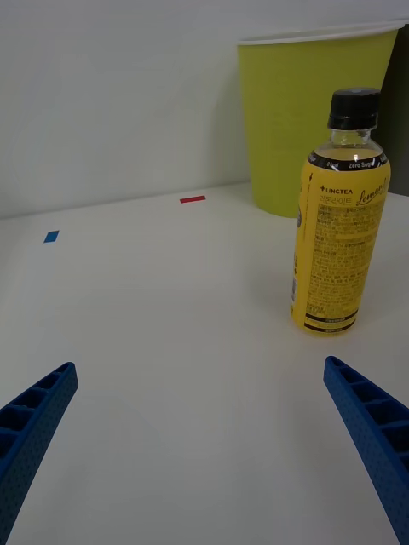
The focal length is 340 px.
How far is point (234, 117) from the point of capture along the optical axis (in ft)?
1.865

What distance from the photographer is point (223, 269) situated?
0.427 m

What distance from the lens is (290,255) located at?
1.429ft

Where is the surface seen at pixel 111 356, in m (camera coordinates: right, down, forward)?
(-0.090, 0.081, 0.328)

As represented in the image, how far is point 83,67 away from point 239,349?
47.5 cm

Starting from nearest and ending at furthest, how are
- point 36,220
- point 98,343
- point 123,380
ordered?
1. point 123,380
2. point 98,343
3. point 36,220

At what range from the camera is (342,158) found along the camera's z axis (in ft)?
0.740

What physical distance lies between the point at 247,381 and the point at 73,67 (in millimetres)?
512

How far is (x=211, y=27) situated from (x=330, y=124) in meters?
0.380

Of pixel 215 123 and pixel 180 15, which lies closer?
pixel 180 15

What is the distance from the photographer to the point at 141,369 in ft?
1.017

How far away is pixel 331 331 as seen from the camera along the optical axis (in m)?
0.310

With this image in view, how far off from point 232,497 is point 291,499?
0.037 m

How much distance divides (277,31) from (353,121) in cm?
39.7

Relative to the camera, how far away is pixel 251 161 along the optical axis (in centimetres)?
51.2

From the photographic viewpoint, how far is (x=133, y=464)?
0.773ft

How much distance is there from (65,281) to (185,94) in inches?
13.79

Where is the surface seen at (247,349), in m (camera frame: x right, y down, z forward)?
(0.042, 0.071, 0.316)

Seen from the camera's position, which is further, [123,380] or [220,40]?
[220,40]

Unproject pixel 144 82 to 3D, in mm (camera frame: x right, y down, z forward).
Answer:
(-92, -301, 522)

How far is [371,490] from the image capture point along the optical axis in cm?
20.5

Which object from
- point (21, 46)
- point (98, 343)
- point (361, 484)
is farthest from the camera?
point (21, 46)

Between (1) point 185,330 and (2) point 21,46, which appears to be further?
(2) point 21,46
